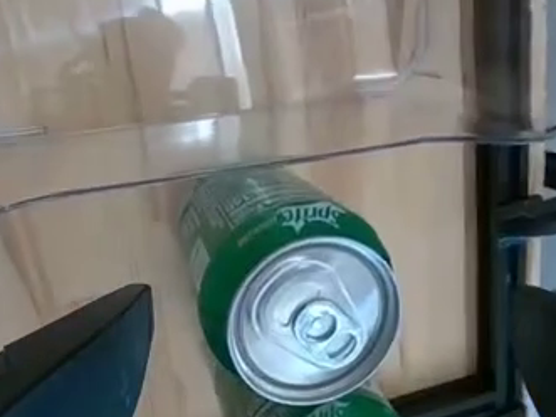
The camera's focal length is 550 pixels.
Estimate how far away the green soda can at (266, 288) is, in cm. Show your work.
Actual size ≈ 5.8 cm
Edge pixels: (198, 304), (388, 260)
Apparent size = √((388 − 198)² + (304 − 260)²) = 195 px
Distance = focal length × actual size / apparent size = 550 × 5.8 / 195 = 16.4 cm
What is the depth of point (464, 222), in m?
0.31
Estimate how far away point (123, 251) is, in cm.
25.9
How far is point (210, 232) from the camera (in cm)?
17.8
